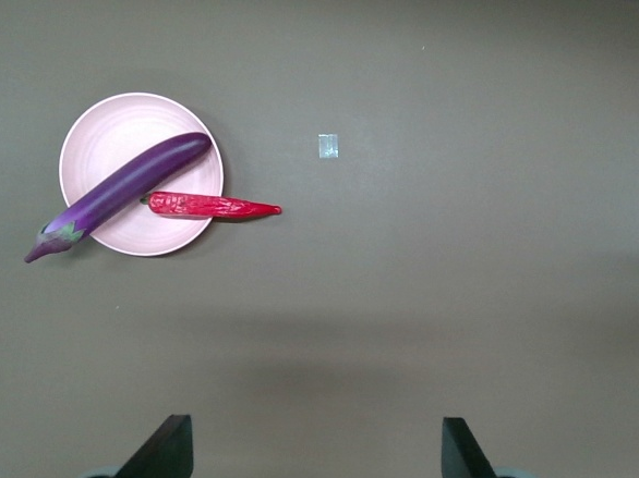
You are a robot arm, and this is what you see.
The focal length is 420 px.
[request] Gripper-frame vertical error to the eggplant (mm)? Format: JSON Positive means down.
[reply] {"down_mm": -115}
[request] From the tips of the fingers, how far is it to the chili (mm)? Format: JSON
[reply] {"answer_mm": 406}
[request] Is the eggplant found on the right side of the jaws from the camera's view? Format: JSON
[reply] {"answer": false}
[request] How far does the TCP still need to travel forward to reach the level of the eggplant (mm)? Format: JSON
[reply] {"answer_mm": 345}
